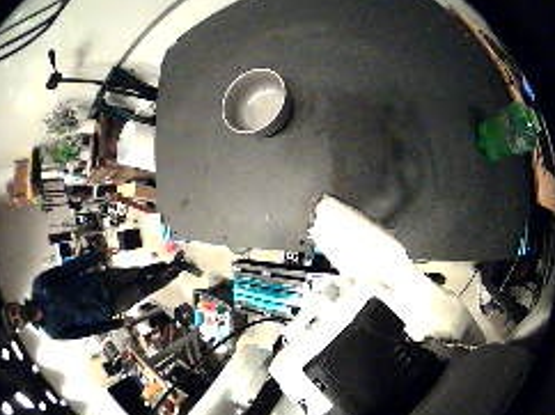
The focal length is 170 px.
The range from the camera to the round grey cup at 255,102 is 39.1 cm.
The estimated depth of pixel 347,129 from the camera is 33.0 cm.
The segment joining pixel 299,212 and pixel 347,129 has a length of 19.2 cm.
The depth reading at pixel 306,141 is 36.1 cm.
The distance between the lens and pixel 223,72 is 44.0 cm.
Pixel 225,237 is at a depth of 43.9 cm.
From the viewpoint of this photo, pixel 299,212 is 36.9 cm away.
